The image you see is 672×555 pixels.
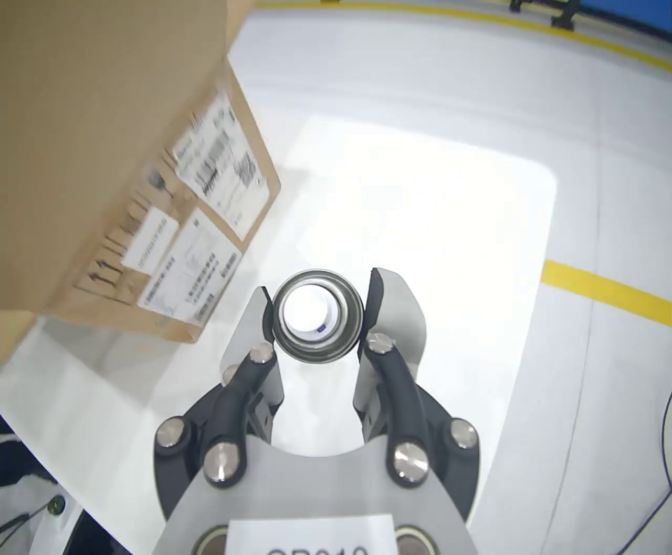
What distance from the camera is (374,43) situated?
55.03 inches

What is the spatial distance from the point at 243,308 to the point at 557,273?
1.039m

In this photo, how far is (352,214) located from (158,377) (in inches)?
11.71

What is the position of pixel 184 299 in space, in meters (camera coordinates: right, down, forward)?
(-0.145, 0.016, 0.255)

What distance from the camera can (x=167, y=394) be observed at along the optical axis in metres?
0.287

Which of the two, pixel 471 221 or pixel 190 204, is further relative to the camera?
pixel 471 221

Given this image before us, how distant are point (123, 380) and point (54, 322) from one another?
0.507 feet

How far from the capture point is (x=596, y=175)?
3.133ft

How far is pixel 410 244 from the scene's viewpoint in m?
0.292

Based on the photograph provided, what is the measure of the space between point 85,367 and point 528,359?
103.3 cm

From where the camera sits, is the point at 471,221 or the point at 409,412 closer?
the point at 409,412

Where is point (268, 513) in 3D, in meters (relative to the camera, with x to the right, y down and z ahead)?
(-0.012, 0.046, 0.052)

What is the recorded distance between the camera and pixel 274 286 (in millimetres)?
304

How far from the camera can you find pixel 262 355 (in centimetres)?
9.1

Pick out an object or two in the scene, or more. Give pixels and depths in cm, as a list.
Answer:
- small metal can (317, 323): 10.0 cm

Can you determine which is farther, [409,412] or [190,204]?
[190,204]

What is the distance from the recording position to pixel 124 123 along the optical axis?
0.473ft

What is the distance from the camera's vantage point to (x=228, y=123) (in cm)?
22.5
